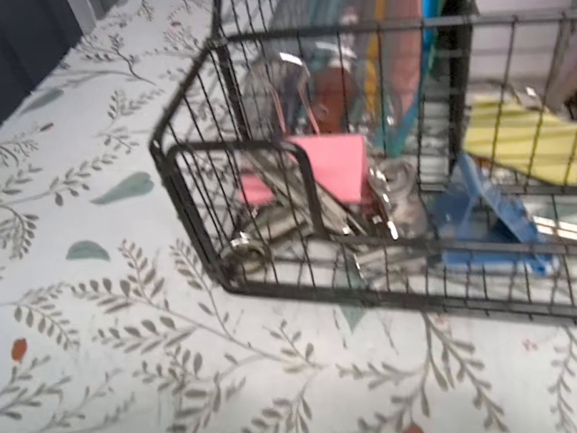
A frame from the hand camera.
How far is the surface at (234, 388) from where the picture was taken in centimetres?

16.9 cm or so.

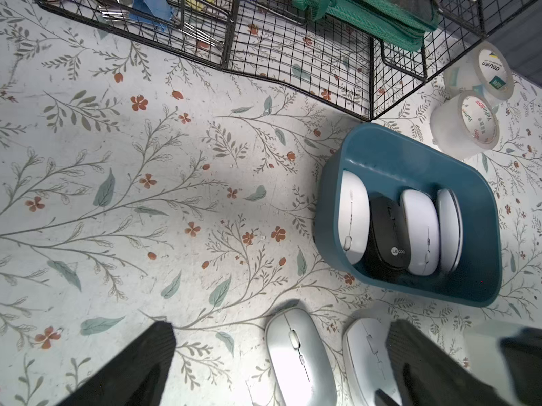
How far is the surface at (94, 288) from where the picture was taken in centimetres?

20.2 cm or so.

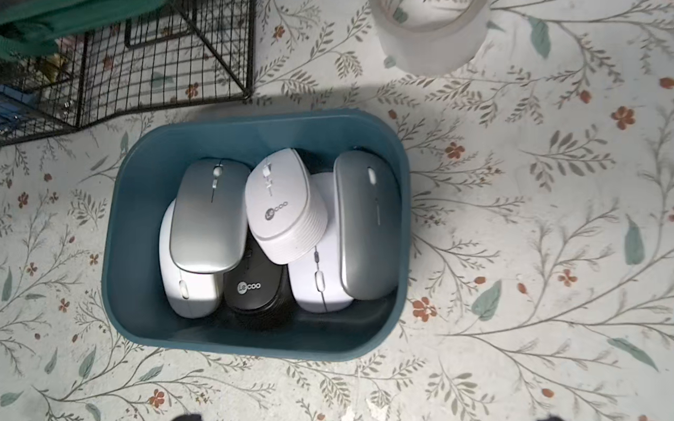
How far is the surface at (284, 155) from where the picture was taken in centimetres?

30.3 cm or so.

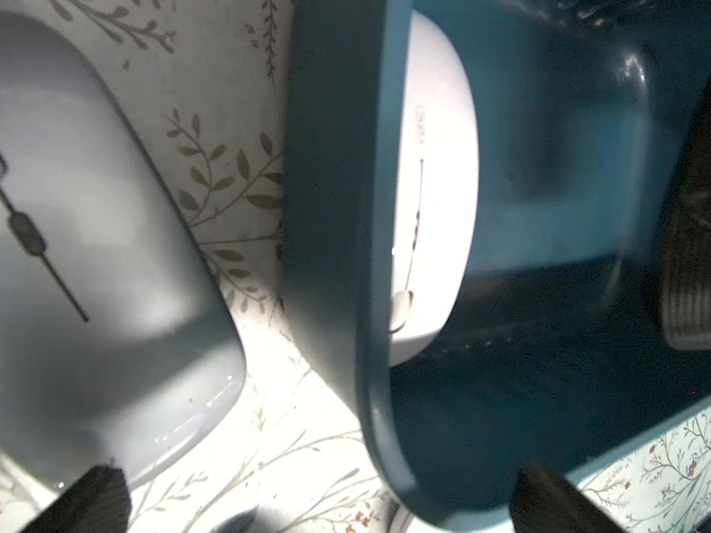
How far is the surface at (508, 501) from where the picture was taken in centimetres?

11.4 cm or so.

